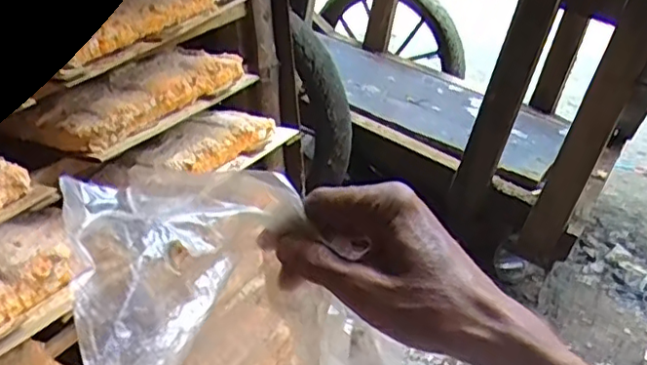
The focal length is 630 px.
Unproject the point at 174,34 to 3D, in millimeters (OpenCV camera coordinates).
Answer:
(-137, -136, 579)

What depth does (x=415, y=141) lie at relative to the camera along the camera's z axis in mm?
1313

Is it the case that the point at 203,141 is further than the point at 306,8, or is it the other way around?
the point at 306,8

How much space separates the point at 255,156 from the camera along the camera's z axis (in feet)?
2.243

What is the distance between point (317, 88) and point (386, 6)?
0.752 meters

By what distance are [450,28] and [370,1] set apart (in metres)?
0.264

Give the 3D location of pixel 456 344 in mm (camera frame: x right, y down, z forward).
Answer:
(68, 83, 322)

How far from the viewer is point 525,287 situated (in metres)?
1.364

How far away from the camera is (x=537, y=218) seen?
1.225 meters

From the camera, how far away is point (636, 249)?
1456 millimetres

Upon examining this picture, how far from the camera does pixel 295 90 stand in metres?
1.312

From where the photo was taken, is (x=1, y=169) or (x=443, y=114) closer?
(x=1, y=169)

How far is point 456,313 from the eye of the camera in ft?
1.041

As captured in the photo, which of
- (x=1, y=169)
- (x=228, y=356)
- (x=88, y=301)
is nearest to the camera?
(x=88, y=301)

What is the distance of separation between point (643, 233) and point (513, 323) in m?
1.358

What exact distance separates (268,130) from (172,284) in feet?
1.357

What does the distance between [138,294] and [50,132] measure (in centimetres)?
30.4

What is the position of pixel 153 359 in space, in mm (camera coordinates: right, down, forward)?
(-78, 81, 286)

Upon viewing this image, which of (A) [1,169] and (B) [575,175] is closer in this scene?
(A) [1,169]

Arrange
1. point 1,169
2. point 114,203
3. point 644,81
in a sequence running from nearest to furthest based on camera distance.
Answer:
1. point 114,203
2. point 1,169
3. point 644,81

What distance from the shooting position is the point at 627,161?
180.3 centimetres

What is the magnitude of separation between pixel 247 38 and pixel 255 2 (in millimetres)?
42

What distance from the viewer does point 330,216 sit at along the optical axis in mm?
364
